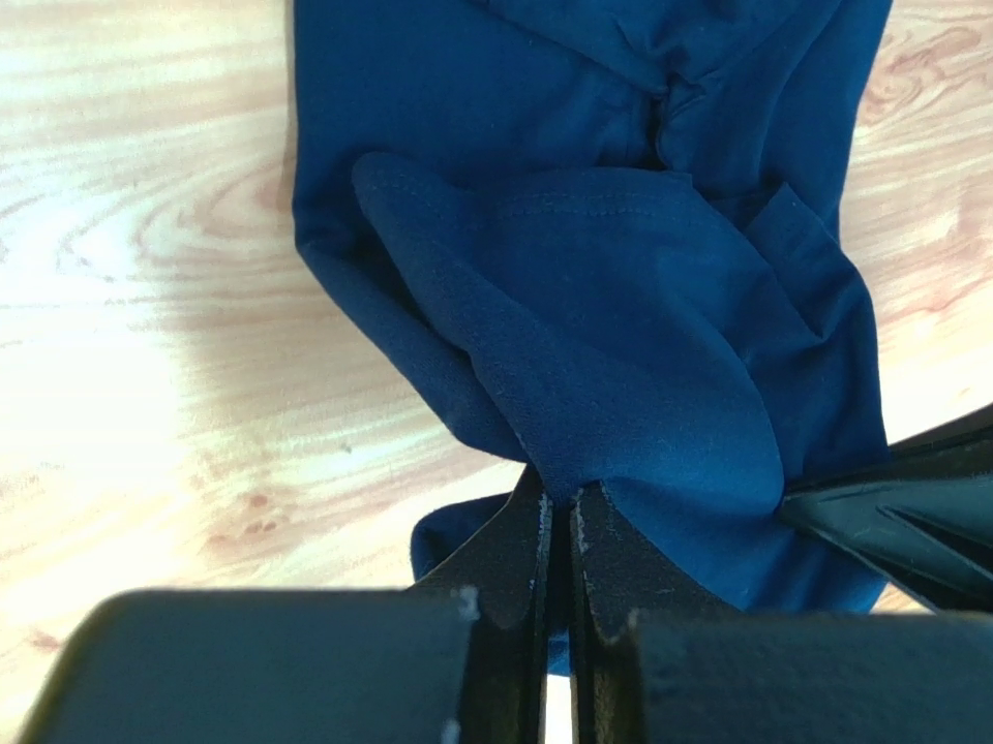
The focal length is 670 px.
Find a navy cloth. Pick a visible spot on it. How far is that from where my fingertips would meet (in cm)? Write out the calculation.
Where the fingertips would meet: pixel (562, 464), depth ≈ 14.9 cm
Navy cloth: pixel (572, 174), depth ≈ 21.1 cm
Ahead = object depth - fingertip depth = 21.1 - 14.9 = 6.2 cm
Right of the fingertips ≈ 0.3 cm
Down from the fingertips ≈ -8.3 cm
Total distance = √(ahead² + right² + down²) = √(6.2² + 0.3² + (-8.3)²) = 10.4 cm
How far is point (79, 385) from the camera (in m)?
0.196
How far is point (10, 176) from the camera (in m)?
0.172
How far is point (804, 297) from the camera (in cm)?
24.0
